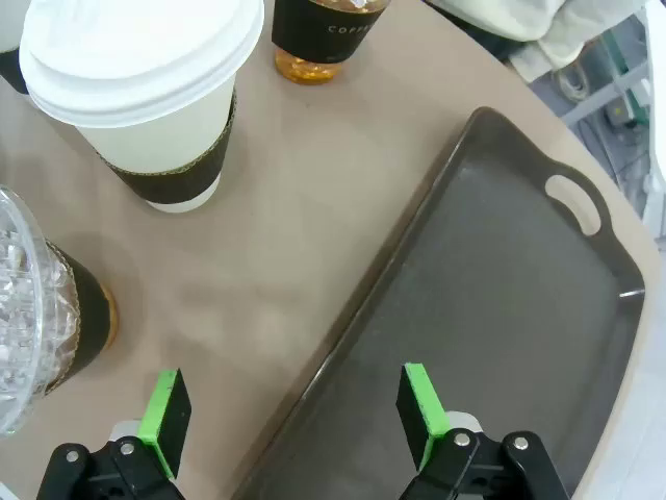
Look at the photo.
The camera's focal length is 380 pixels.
camera to pixel (420, 83) longer than camera to pixel (249, 467)? Write 1 for yes and 0 for no.
1
What's the depth to pixel (425, 327) (m)? Tell me briefly.
Estimated at 0.269 meters.
What's the camera's distance to pixel (539, 374) (m)? Tell me briefly.
Estimated at 0.292 meters.
How far away does pixel (34, 333) sit from the point where this was shot (m)? Tell me briefly.
Approximately 0.084 meters.
Length of the straight line joining pixel (425, 327) and pixel (249, 467) (m)? Tell me briefly.
About 0.160 meters.
Which one is more in the foreground, pixel (98, 291) or pixel (546, 116)? Answer in a sentence.
Pixel (98, 291) sits closer.
